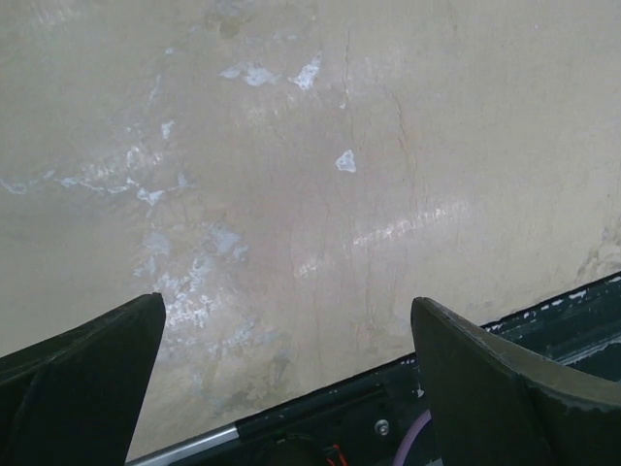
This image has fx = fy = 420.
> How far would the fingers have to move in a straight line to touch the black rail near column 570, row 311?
Roughly 36.1 cm.
